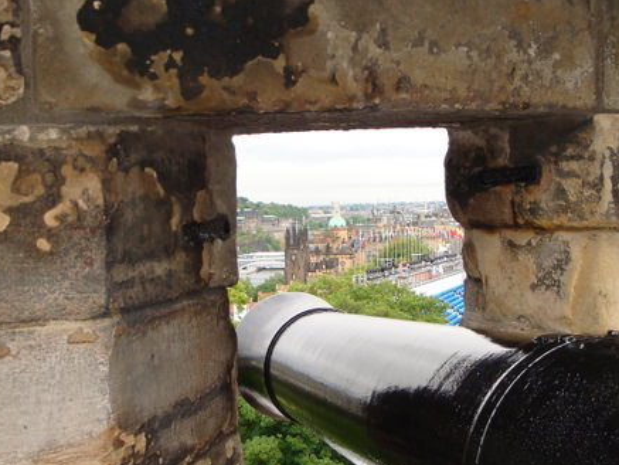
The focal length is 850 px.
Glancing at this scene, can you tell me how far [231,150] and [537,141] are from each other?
0.61 m

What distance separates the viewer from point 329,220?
39.1 metres

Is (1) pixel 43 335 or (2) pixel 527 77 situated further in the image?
(2) pixel 527 77

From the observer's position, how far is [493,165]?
1.79 m

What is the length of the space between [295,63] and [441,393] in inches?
22.5

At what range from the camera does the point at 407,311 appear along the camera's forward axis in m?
18.2

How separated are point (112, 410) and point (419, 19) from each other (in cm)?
81

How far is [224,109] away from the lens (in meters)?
1.35

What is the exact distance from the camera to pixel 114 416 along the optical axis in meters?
1.30

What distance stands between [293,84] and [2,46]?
1.43 feet

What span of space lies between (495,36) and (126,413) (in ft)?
2.93

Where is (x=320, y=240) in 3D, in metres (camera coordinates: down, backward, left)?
(0.28, -29.41, -0.40)

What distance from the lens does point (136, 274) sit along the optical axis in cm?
135

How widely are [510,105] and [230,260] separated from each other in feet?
1.92

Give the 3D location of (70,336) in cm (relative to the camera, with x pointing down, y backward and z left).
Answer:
(16, -128, 35)

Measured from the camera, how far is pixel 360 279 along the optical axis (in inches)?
910

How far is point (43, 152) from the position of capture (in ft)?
4.17

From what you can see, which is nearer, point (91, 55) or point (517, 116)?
point (91, 55)

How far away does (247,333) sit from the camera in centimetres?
222

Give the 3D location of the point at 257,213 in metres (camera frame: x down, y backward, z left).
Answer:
(-0.87, -39.59, 2.41)

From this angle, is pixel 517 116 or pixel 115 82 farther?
pixel 517 116
